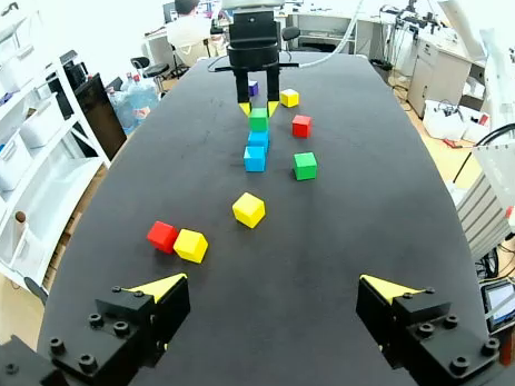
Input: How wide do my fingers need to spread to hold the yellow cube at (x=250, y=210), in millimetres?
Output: around 40 mm
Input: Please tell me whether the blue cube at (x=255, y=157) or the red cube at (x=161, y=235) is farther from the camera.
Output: the blue cube
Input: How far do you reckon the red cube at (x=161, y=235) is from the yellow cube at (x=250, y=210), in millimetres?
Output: around 125 mm
